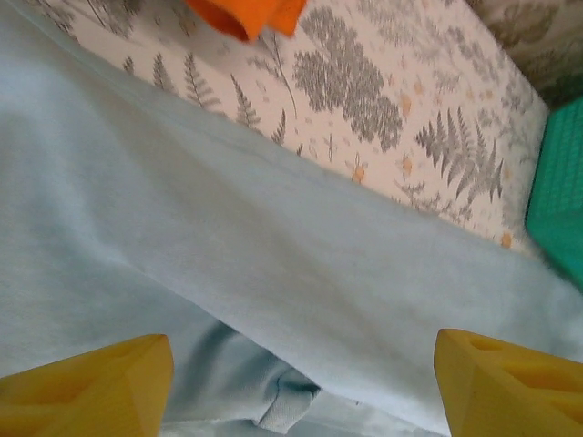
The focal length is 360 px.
Input: Quick one: depth of the spot at pixel (214, 323)?
Options: 0.213 m | 0.111 m
Output: 0.213 m
Input: Out of the spot at pixel (411, 134) and the spot at pixel (402, 373), which one is the farther away?
Options: the spot at pixel (402, 373) | the spot at pixel (411, 134)
Output: the spot at pixel (411, 134)
Input: distance camera the spot at pixel (424, 41)
Options: 0.741 m | 0.353 m
Output: 0.353 m
Input: Along the viewing direction, how far away is the spot at pixel (178, 113)?
Options: 0.541 m | 0.216 m | 0.342 m
Output: 0.216 m
